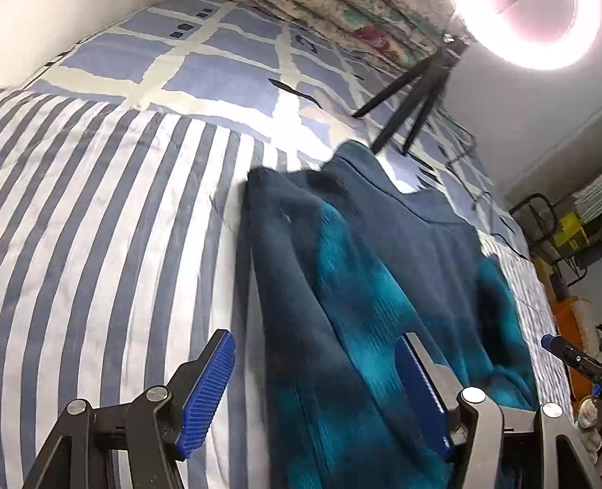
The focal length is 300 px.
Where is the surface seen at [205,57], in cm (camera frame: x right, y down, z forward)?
(-12.9, -25.1, 31.9)

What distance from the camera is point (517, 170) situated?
1.66 m

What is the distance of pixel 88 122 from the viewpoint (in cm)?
16.4

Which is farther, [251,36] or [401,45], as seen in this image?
[401,45]

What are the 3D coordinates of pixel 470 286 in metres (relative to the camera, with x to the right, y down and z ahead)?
(0.169, 0.040, 0.257)

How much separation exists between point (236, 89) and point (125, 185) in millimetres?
202

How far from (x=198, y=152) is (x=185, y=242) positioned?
78 mm

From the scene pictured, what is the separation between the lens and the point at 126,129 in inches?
7.03

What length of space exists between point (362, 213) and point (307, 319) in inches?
3.93

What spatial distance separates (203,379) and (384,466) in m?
0.10

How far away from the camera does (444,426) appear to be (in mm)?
59

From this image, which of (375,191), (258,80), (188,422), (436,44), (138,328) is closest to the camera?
(188,422)

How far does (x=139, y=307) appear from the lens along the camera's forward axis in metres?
0.13

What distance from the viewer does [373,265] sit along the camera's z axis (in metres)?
0.18

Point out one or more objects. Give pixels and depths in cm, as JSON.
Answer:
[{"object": "striped bed cover", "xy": [73, 245], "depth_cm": 12.4}, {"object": "teal-and-navy fleece sweater", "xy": [361, 293], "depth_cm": 16.5}]

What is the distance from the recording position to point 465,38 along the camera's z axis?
256mm

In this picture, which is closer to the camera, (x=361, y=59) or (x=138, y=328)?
(x=138, y=328)

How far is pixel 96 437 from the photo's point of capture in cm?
5.3
